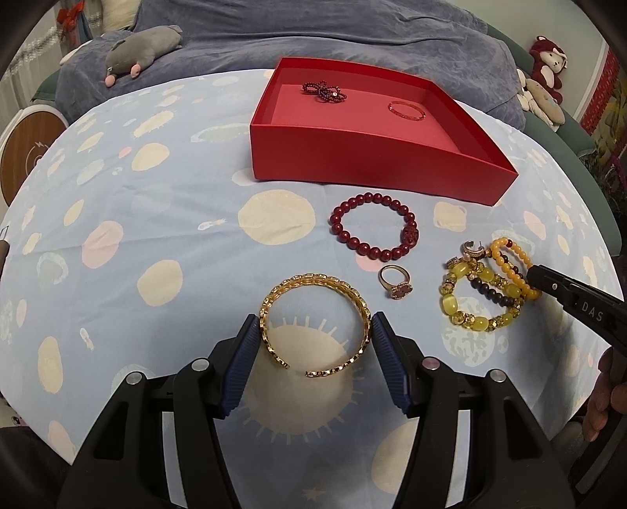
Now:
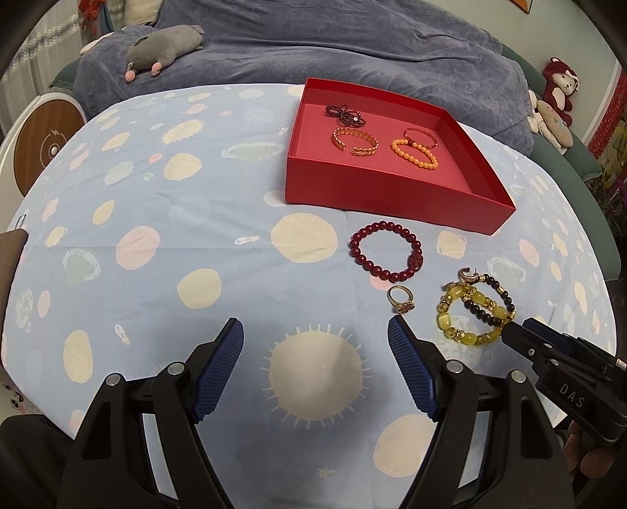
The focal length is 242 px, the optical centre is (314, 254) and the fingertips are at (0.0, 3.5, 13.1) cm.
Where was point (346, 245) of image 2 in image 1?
[325, 221]
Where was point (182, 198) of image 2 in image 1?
[147, 187]
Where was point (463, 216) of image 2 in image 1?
[460, 184]
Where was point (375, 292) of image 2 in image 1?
[363, 273]
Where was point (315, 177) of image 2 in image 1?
[286, 147]
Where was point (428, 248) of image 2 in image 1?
[424, 221]
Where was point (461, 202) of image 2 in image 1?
[458, 168]
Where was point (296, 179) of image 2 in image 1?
[265, 150]
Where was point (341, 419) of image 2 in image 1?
[329, 433]
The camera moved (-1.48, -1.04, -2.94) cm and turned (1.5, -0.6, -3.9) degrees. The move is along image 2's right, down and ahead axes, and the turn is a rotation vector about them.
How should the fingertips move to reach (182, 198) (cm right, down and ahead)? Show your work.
Same point in image 1: (147, 187)
Lens distortion: too large to triangulate
Estimated depth ~ 20.4 cm
Right of the camera ~ -12.8 cm
Down from the camera ~ -5.4 cm
From the fingertips = (right, down, depth) - fingertips = (-12.8, -5.4, 20.4) - (0.0, 3.5, 13.1) = (-12.8, -8.9, 7.3) cm
Would the fingertips close on that exact spot? no
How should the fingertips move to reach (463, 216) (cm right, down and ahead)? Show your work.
Same point in image 1: (460, 184)
Lens distortion: too large to triangulate
Estimated depth ~ 20.8 cm
Right of the camera ~ 15.0 cm
Down from the camera ~ -3.8 cm
From the fingertips = (right, down, depth) - fingertips = (15.0, -3.8, 20.8) - (0.0, 3.5, 13.1) = (15.0, -7.3, 7.7) cm
Would the fingertips close on that exact spot? no
